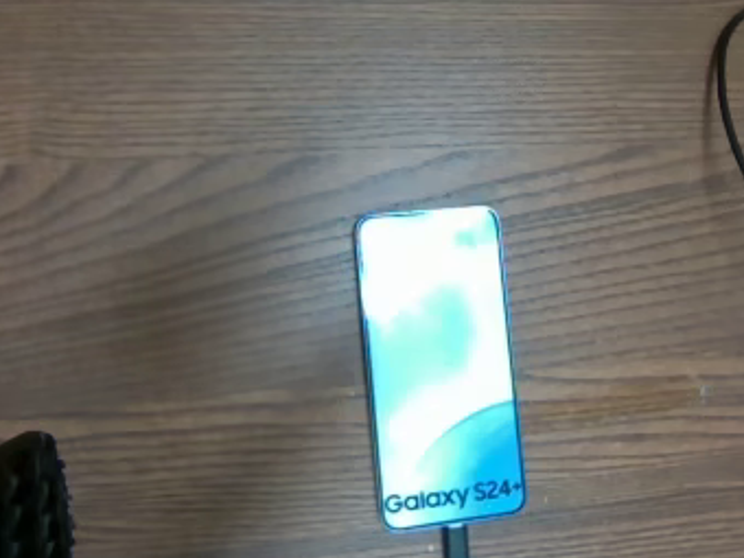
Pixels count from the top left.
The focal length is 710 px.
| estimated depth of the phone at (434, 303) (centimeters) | 36.5 |
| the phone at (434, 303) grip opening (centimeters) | 7.3 |
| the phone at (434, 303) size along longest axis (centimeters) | 15.6 |
